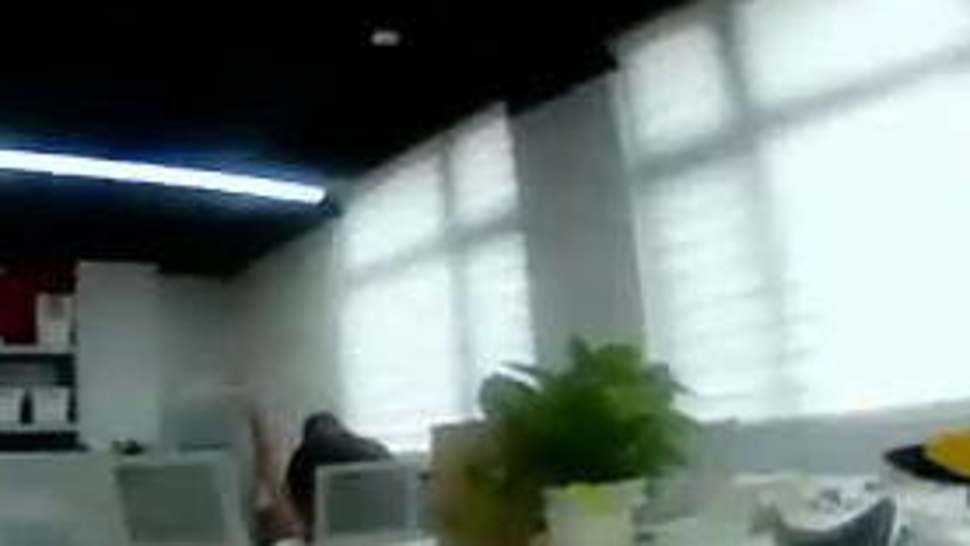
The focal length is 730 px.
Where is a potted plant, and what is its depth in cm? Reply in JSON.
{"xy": [586, 432], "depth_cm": 114.6}
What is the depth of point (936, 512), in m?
1.06
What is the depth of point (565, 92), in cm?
327.7
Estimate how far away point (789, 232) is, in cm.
242.9
